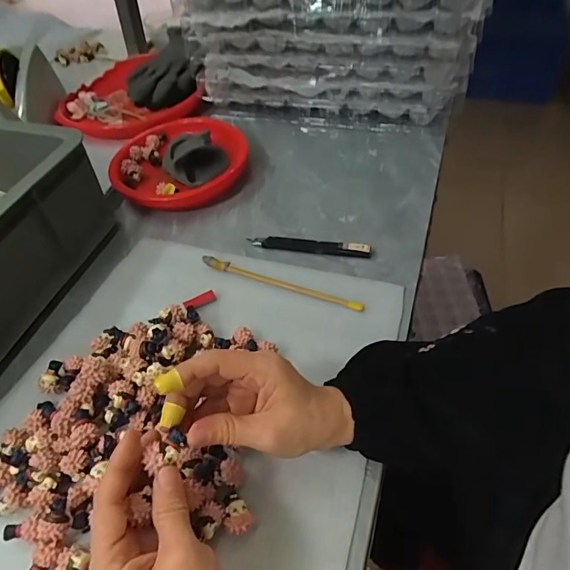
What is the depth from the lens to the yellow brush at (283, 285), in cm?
44.2
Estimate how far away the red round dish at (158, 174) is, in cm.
57.0
